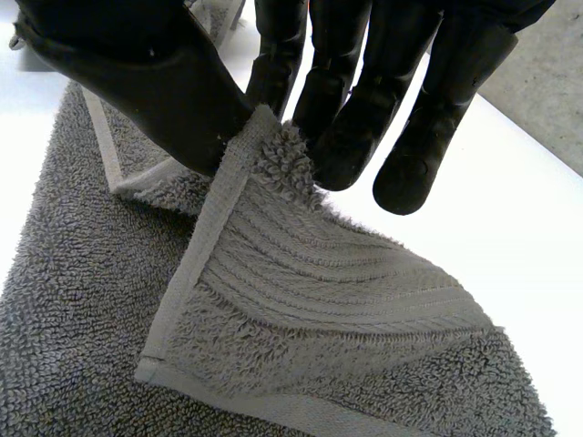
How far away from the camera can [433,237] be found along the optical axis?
33.0 centimetres

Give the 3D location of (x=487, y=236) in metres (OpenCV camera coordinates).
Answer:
(0.200, 0.021, 0.357)

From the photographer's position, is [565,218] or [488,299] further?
[565,218]

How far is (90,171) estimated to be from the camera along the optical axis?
176 mm

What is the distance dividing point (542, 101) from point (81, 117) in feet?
2.104

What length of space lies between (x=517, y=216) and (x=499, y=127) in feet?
0.729

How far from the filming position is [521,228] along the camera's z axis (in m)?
0.382

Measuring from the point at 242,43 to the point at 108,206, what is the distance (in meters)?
0.338

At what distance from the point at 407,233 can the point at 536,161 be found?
1.084ft

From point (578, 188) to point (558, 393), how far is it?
1.151 ft

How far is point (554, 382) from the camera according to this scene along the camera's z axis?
0.968 feet

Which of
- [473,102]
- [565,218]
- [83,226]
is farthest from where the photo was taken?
[473,102]

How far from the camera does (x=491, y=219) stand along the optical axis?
37.0cm

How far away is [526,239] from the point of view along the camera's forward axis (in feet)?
1.225

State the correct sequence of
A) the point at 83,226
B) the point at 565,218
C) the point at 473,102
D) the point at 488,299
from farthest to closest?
the point at 473,102 → the point at 565,218 → the point at 488,299 → the point at 83,226

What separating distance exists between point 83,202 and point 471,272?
31.8cm

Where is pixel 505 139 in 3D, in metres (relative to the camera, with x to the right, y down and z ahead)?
(0.317, -0.111, 0.520)

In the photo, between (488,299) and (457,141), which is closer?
(488,299)

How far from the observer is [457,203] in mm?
364

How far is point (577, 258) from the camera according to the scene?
0.388 m

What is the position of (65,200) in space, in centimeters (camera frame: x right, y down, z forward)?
(-10.2, -0.7, 16.3)

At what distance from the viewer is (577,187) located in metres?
0.514

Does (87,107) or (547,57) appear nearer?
(87,107)
